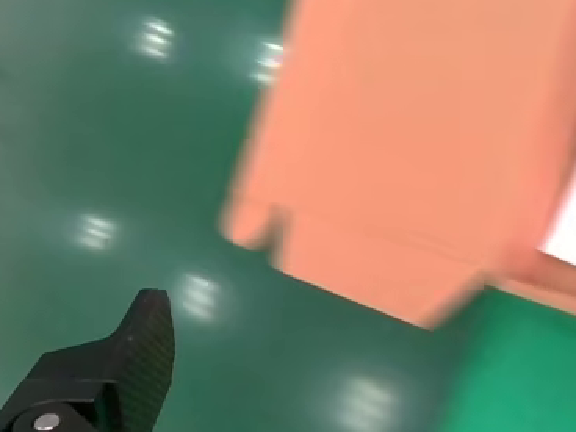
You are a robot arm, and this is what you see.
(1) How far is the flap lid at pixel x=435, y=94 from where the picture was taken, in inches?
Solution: About 16.2 in
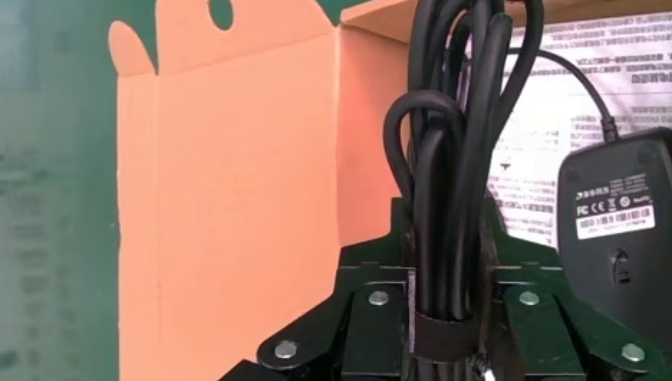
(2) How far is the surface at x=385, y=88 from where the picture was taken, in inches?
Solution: About 12.0 in
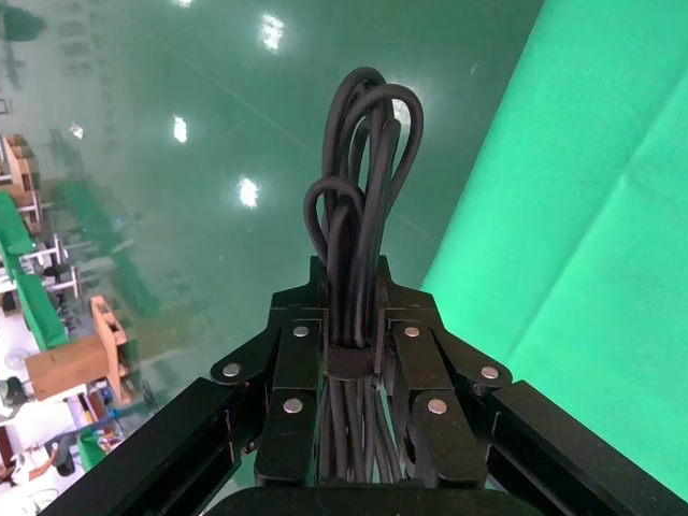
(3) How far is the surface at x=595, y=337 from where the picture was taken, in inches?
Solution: About 15.2 in
